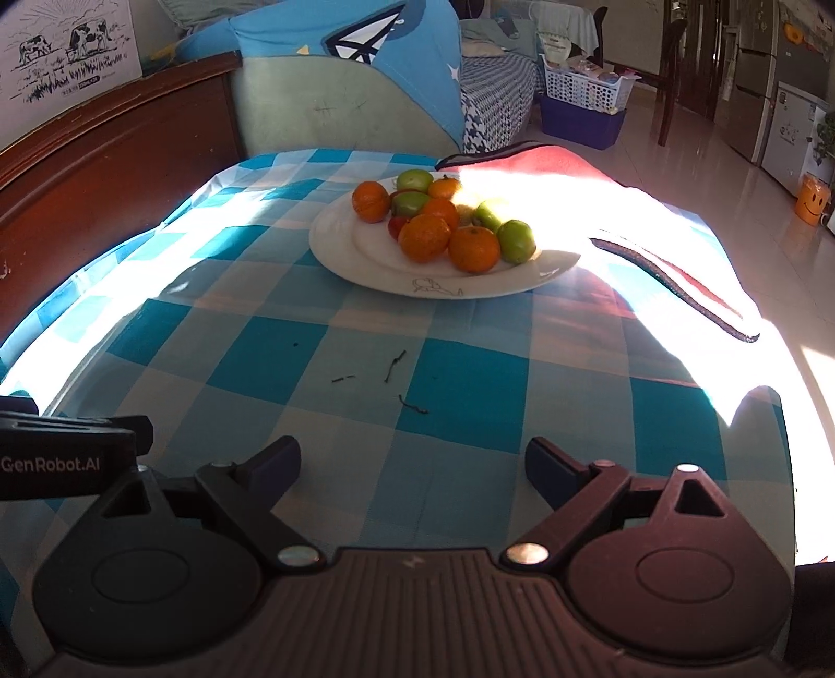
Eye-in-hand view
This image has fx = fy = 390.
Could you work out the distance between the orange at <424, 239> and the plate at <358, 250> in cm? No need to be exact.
5 cm
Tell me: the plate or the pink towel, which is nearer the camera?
the plate
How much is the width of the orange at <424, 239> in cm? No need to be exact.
3 cm
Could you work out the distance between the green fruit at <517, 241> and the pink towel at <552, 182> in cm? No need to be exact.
14 cm
